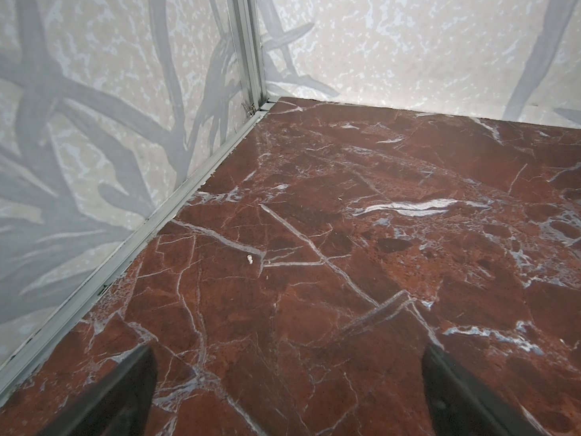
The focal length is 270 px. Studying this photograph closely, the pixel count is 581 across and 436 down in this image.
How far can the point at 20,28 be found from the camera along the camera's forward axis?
19.8cm

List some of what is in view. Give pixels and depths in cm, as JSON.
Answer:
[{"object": "marble tabletop", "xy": [404, 219], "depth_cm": 24.5}]

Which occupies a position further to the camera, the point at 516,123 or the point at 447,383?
the point at 516,123

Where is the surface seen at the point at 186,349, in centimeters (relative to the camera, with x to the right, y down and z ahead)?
(-7.0, 8.3, 18.4)

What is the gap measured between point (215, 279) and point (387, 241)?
14.8 cm

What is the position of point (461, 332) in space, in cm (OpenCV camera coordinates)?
(11.3, 7.0, 17.8)

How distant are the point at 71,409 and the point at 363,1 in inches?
17.62

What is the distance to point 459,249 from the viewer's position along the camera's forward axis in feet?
0.721

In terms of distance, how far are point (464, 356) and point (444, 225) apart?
0.104 meters

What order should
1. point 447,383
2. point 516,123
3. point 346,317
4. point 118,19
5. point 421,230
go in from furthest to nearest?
1. point 516,123
2. point 118,19
3. point 421,230
4. point 346,317
5. point 447,383

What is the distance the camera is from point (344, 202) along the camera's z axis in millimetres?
266

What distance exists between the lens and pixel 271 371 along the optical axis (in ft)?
0.562

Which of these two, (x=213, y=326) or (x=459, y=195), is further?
(x=459, y=195)

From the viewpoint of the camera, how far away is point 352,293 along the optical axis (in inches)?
7.97

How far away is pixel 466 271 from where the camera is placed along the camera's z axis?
0.207m

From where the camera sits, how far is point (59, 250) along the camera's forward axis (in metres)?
0.258

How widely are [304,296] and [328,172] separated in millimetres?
143

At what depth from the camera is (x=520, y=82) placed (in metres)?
0.340
